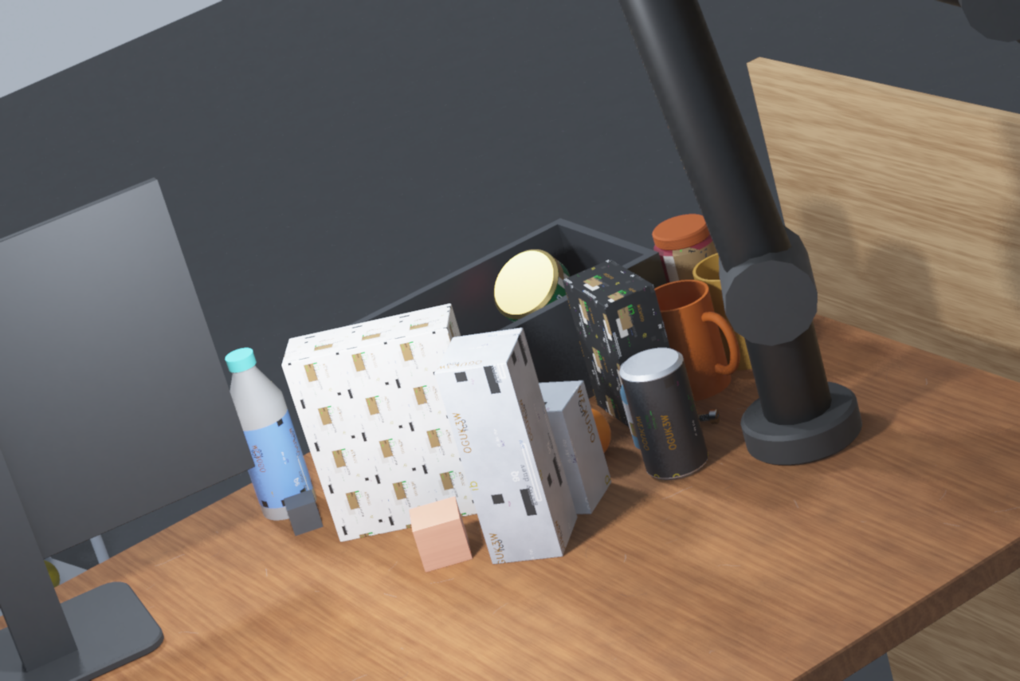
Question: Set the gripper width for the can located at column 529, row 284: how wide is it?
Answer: 0.3 ft.

